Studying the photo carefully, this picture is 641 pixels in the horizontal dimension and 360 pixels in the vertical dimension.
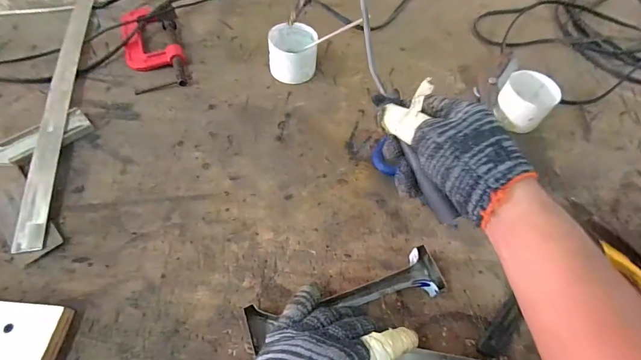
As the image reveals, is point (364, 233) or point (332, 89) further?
point (332, 89)

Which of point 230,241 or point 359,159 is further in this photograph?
point 359,159

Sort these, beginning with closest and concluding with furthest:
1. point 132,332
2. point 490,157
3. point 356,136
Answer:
point 490,157 < point 132,332 < point 356,136

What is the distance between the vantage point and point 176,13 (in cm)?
54.0

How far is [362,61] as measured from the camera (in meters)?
0.513

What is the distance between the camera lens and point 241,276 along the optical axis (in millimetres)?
341

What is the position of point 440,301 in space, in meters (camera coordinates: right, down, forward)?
(0.117, 0.119, 0.341)

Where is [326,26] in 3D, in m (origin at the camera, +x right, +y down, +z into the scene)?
(0.011, -0.255, 0.581)

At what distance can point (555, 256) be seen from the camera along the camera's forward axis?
234 millimetres

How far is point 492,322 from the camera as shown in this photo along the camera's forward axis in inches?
13.07

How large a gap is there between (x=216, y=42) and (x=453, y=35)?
15.21 inches

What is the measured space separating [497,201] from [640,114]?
0.437m

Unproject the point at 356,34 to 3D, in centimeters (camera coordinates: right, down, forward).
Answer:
(5.6, -22.8, 54.8)

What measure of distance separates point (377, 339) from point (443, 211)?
0.386ft

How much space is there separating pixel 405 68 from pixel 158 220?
395mm

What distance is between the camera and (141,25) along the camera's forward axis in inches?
20.17

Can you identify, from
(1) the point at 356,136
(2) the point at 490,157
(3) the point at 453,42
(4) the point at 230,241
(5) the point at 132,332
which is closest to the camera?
(2) the point at 490,157

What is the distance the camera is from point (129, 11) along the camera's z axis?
53.1 cm

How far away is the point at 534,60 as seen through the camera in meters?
0.559

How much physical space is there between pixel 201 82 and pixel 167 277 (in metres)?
0.265

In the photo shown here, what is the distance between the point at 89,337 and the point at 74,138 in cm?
22.4

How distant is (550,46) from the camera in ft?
1.853

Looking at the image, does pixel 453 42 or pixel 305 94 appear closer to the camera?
pixel 305 94
